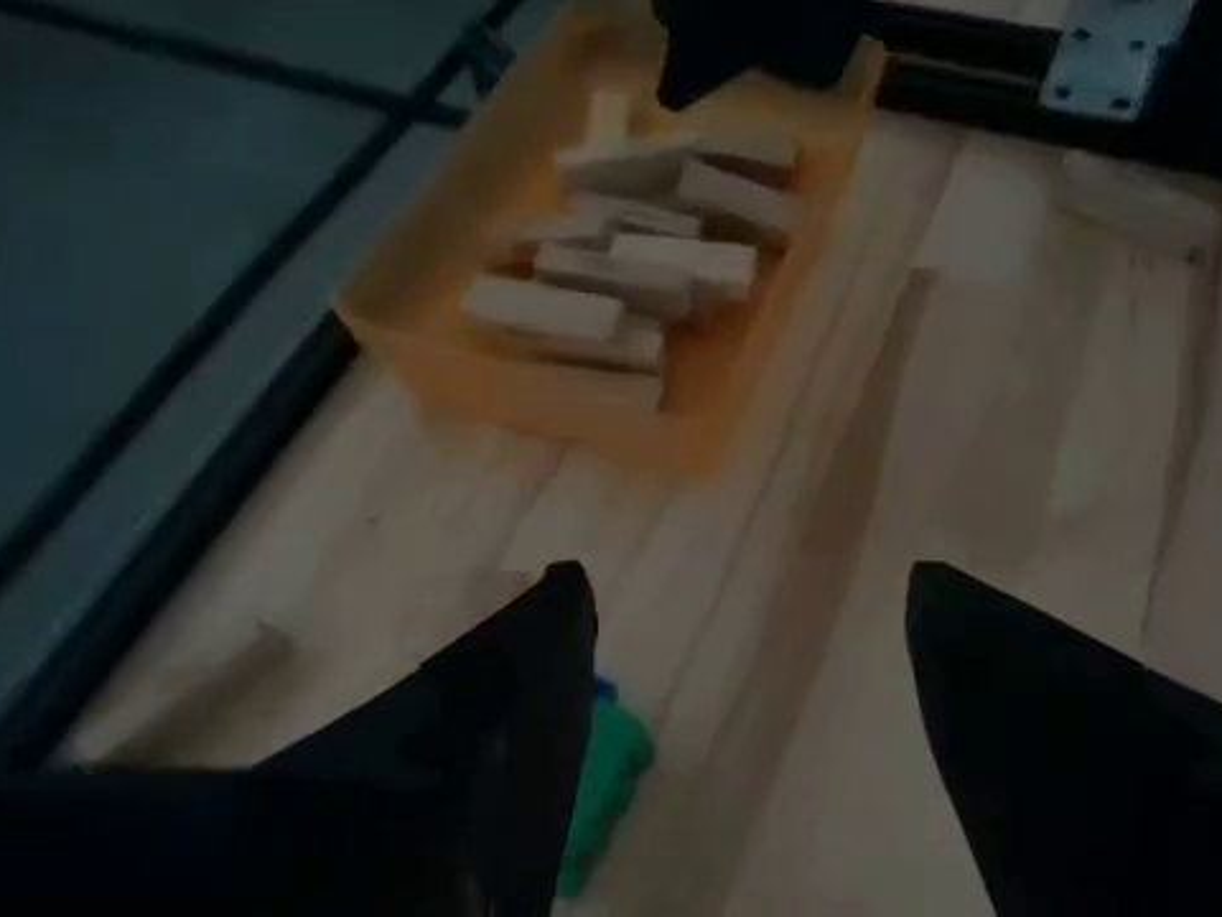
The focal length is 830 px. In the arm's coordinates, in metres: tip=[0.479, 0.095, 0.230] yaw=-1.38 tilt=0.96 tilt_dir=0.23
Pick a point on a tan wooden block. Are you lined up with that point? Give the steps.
Tan wooden block: pixel (523, 306)
Going straight down, the gripper lands at: (757, 874)
Gap right in the image: about -0.097 m
Gap up in the image: about 0.232 m
Image right, in the arm's axes = (cos(yaw), sin(yaw)) = (cos(-1.38), sin(-1.38)) = (0.190, -0.982)
Image up, in the arm's axes = (-sin(yaw), cos(yaw)) = (0.982, 0.190)
Move = gap right * image right + gap up * image up = -0.097 * (0.190, -0.982) + 0.232 * (0.982, 0.190) = (0.209, 0.139) m
New position = tip + move = (0.479, 0.095) + (0.209, 0.139) = (0.688, 0.234) m
Length of the move = sqrt(0.209^2 + 0.139^2) = 0.251 m
Lined up (within 0.02 m)? 0.251 >= 0.02, so no
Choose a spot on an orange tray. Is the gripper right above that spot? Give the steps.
Orange tray: pixel (495, 187)
Going straight down, the gripper lands at: (757, 874)
Gap right in the image: about -0.123 m
Gap up in the image: about 0.327 m
Image right, in the arm's axes = (cos(yaw), sin(yaw)) = (cos(-1.38), sin(-1.38)) = (0.190, -0.982)
Image up, in the arm's axes = (-sin(yaw), cos(yaw)) = (0.982, 0.190)
Move = gap right * image right + gap up * image up = -0.123 * (0.190, -0.982) + 0.327 * (0.982, 0.190) = (0.298, 0.183) m
New position = tip + move = (0.479, 0.095) + (0.298, 0.183) = (0.777, 0.278) m
Length of the move = sqrt(0.298^2 + 0.183^2) = 0.350 m
Lined up (within 0.02 m)? 0.350 >= 0.02, so no
